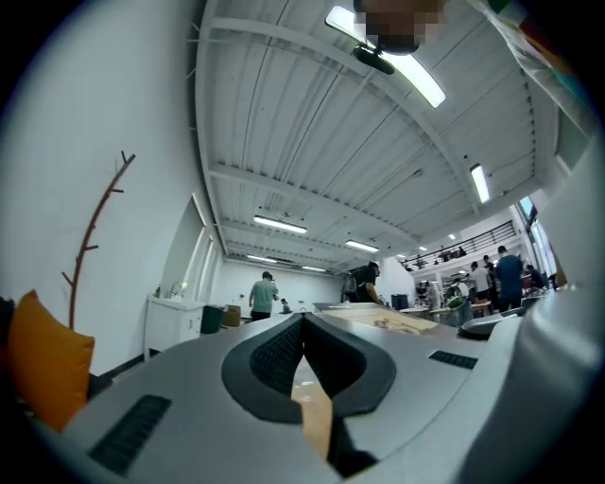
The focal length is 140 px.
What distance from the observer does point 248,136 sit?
161.2 centimetres

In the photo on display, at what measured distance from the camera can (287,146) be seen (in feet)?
5.769

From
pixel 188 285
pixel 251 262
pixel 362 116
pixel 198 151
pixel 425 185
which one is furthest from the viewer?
pixel 251 262

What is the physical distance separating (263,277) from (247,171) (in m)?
2.486

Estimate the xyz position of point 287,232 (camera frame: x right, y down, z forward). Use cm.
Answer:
(-40.4, -33.4, 404.5)

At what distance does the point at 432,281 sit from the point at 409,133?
4869 millimetres

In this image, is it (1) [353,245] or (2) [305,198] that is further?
(1) [353,245]

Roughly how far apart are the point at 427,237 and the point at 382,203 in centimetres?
214.0

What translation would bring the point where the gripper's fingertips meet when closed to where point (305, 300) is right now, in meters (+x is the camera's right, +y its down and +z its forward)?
(0.134, 2.043, 4.976)

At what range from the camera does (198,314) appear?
1.858 m

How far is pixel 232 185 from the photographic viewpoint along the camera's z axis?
251.4 cm

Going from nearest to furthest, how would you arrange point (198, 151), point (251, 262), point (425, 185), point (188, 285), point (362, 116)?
point (362, 116), point (198, 151), point (425, 185), point (188, 285), point (251, 262)

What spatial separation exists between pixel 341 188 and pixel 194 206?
2970 mm

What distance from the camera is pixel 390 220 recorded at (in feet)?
10.874

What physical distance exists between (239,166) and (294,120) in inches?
47.14

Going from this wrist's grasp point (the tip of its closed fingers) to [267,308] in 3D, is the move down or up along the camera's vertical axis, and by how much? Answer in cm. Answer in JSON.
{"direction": "down", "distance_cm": 151.0}

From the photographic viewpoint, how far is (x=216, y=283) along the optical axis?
13.890 feet

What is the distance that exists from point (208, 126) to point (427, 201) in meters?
4.191

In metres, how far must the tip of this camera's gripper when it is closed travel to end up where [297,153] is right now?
2.183

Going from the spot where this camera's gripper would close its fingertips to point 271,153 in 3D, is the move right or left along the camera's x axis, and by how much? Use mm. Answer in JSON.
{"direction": "left", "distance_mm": 451}

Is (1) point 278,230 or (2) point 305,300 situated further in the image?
(2) point 305,300

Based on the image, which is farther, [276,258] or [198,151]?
[276,258]

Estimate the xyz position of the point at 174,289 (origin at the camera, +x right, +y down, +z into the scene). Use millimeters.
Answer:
(-2411, 872, 2100)

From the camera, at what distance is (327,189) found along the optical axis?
8.590 ft

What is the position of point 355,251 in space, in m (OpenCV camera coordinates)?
(1.813, 0.276, 4.623)

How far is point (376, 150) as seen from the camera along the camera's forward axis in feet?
5.921

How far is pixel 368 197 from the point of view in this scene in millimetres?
2708
